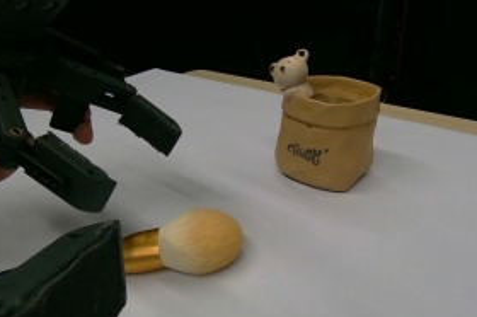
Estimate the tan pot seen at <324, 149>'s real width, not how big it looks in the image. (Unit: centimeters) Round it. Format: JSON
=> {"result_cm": 7}
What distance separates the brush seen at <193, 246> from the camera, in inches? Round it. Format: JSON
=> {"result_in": 9}
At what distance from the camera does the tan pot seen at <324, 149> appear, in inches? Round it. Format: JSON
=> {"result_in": 11}
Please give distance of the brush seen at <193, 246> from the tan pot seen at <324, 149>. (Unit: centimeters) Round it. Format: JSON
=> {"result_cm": 13}
